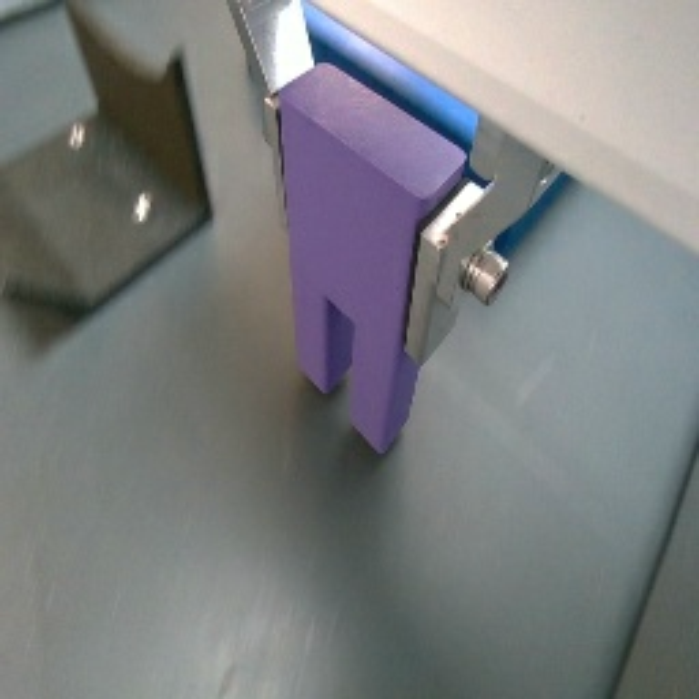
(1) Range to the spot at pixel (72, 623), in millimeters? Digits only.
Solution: 154
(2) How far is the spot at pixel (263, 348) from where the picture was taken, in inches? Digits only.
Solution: 8.4
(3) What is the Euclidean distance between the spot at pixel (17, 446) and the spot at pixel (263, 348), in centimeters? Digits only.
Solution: 11.1
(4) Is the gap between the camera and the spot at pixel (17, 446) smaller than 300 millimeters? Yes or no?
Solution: yes
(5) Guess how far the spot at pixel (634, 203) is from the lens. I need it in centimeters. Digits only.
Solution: 6.2
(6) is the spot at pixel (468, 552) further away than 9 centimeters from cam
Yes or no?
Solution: yes
